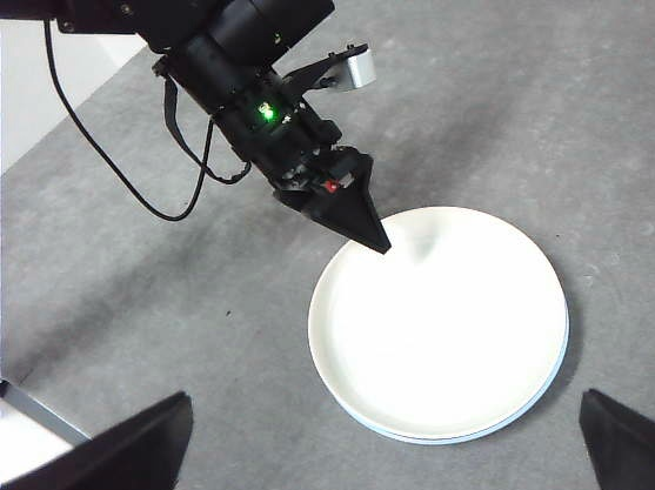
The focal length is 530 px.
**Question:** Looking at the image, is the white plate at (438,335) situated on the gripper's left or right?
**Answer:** Right

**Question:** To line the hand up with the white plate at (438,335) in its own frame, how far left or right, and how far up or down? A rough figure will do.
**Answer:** 0.04m to the right; 0.13m down

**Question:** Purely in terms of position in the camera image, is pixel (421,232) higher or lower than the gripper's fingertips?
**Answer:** Higher

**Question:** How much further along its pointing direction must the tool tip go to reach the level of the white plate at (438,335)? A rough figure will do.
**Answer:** 0.29m

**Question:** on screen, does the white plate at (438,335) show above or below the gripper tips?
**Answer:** Above

